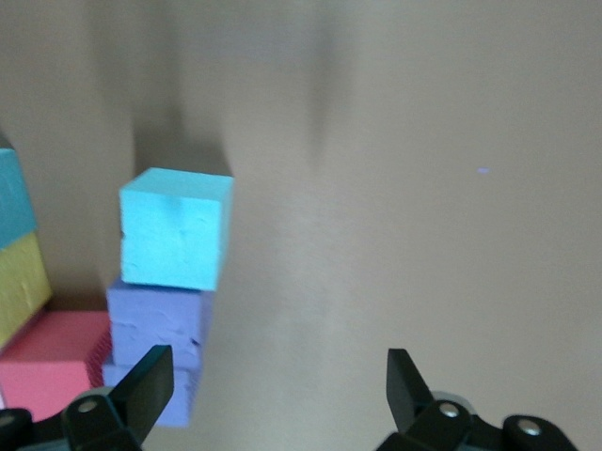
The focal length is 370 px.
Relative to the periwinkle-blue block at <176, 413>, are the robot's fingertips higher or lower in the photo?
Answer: In the photo, the robot's fingertips appear higher than the periwinkle-blue block at <176, 413>.
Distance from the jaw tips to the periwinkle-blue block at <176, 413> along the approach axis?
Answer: 9.2 cm from the fingertips.
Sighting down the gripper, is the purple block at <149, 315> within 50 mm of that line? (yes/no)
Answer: No
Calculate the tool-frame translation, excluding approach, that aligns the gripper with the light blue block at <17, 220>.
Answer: You'd move 18.9 cm left and 6.1 cm up.
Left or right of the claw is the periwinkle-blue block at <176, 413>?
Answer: Easy: left.
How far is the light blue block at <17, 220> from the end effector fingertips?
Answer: 21.8 cm in a straight line.
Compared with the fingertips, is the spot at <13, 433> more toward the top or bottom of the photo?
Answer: The spot at <13, 433> is closer to the bottom edge than the fingertips.
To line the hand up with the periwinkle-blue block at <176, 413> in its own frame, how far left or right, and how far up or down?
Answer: Go 8.3 cm left and 8.1 cm down.
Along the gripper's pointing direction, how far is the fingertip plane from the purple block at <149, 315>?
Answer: 6.5 cm ahead.
